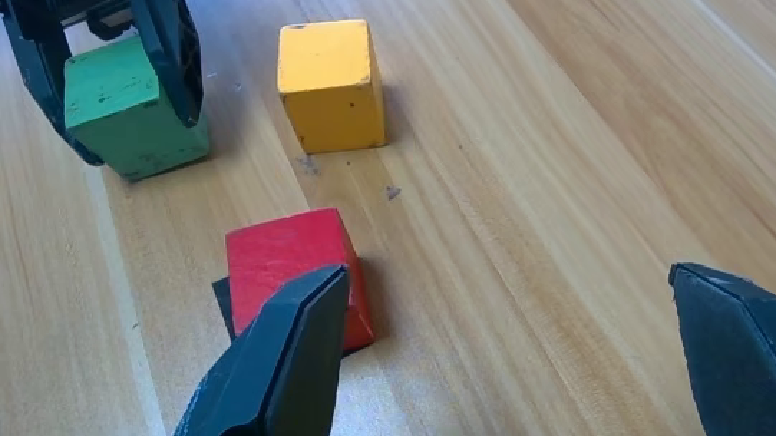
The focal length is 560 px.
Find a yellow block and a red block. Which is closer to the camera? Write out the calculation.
Yellow block: pixel (330, 85), depth ≈ 23.0 cm
Red block: pixel (273, 253), depth ≈ 19.7 cm
Comparison: 19.7 < 23.0
Closer to the camera: red block
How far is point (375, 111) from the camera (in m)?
0.24
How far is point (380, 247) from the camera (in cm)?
24.1
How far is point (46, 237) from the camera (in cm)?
24.9
